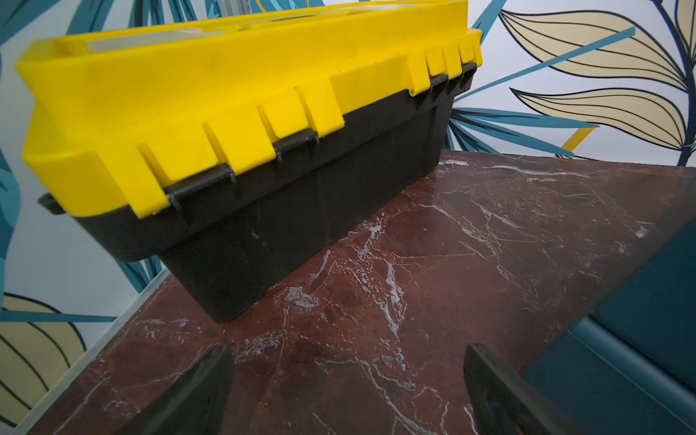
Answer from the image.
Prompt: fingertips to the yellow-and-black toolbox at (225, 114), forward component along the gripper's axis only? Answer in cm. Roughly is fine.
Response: 6cm

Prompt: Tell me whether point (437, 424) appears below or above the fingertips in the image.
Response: below

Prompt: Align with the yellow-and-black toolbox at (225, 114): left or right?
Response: left

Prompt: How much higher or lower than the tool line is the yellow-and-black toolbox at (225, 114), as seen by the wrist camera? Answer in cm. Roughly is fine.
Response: up: 8cm

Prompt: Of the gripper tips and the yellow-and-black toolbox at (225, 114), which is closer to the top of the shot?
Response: the yellow-and-black toolbox at (225, 114)

